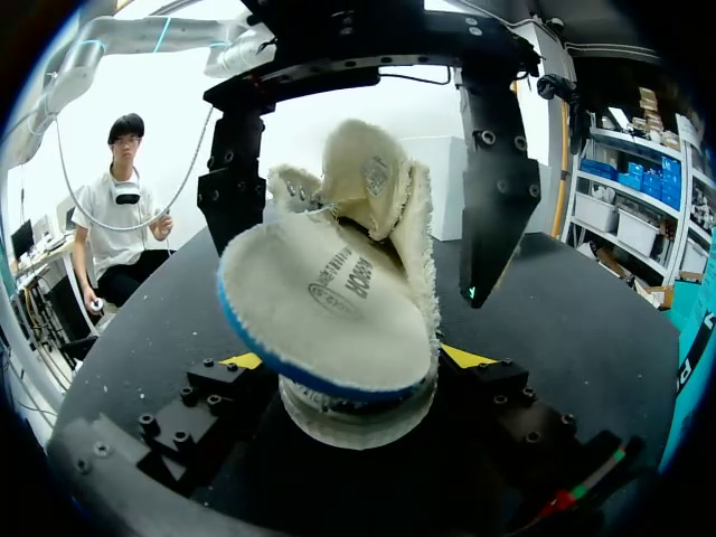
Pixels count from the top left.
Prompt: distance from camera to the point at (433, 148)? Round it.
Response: approximately 28 cm

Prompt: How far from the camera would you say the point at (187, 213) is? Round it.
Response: approximately 122 cm

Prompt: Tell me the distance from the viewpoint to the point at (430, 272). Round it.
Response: approximately 10 cm

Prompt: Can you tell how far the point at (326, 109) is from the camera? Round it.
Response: approximately 115 cm

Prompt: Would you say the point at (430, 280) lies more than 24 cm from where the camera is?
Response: no

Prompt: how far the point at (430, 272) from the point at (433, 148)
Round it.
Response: approximately 25 cm

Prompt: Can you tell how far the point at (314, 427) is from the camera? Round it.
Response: approximately 7 cm

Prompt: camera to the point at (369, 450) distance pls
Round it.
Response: approximately 8 cm

